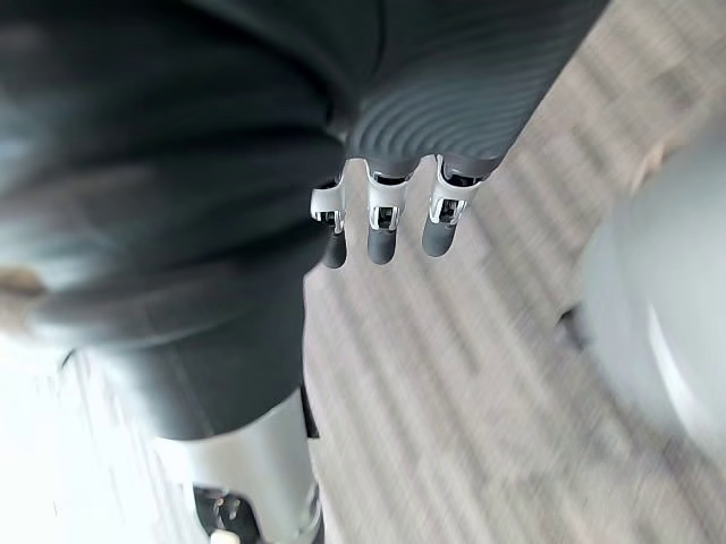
- Camera-to-surface at [664, 42] range, in cm? No need to be exact.
- Approximately 44 centimetres.
- Given the surface at [371, 501] and the surface at [683, 76], return the one closer to the camera.
- The surface at [683, 76].
- From the camera's point of view, is the surface at [626, 467] more than 30 centimetres away? Answer yes or no.
- Yes.
- What's the difference between how far the surface at [574, 96] is and how far the surface at [106, 138] is from the camera, in cm? No need to be exact.
- Approximately 45 centimetres.
- Please report the distance between the lens and the surface at [542, 92]. (Unit: cm) No need to be exact.
- Approximately 10 centimetres.
- The surface at [664, 42] to the surface at [626, 467], how far, in cm? No need to be exact.
- Approximately 56 centimetres.
